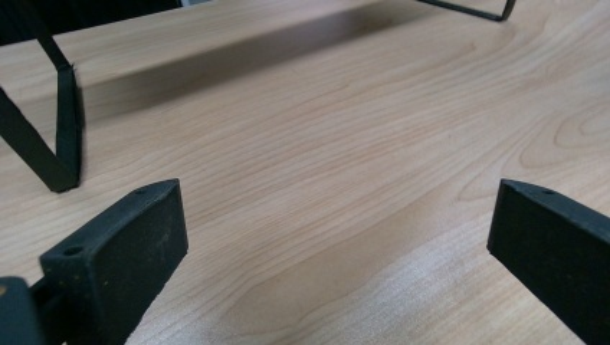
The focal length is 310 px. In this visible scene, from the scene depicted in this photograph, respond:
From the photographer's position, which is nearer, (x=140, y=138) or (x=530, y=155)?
(x=530, y=155)

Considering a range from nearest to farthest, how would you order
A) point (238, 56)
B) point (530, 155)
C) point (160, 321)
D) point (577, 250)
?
point (577, 250)
point (160, 321)
point (530, 155)
point (238, 56)

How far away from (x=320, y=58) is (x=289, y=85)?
0.070 meters

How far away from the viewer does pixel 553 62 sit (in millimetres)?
302

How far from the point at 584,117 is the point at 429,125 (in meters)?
0.116

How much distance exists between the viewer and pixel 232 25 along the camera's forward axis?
460 millimetres

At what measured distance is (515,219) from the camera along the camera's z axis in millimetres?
84

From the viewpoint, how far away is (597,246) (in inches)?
2.46

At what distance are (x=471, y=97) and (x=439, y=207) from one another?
137mm

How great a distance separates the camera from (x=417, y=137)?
233mm

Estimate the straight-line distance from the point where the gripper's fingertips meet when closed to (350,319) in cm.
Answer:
6.7

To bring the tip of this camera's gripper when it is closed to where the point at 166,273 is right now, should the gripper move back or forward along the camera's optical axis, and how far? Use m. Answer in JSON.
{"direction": "back", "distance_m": 0.032}

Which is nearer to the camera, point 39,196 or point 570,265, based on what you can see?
point 570,265

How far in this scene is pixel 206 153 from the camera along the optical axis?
239 mm

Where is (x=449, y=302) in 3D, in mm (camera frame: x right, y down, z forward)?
(67, 60, 142)

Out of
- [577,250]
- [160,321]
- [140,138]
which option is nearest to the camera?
[577,250]

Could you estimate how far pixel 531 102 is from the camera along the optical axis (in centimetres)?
25.4

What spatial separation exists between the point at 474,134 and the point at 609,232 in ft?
0.600

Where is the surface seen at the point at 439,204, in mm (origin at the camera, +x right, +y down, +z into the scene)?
(81, 19, 185)

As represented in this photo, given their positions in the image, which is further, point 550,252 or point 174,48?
point 174,48

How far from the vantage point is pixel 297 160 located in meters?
0.224

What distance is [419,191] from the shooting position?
0.194 metres

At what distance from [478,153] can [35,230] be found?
0.295 m

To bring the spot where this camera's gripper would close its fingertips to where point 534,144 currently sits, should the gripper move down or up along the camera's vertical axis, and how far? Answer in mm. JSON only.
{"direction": "up", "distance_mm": 26}

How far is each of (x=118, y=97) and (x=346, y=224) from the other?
10.98 inches

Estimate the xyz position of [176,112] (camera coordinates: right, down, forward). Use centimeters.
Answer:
(-11.8, -5.5, 28.8)

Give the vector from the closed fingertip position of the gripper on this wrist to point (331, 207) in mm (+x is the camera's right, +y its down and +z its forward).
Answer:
(7, 15, 77)
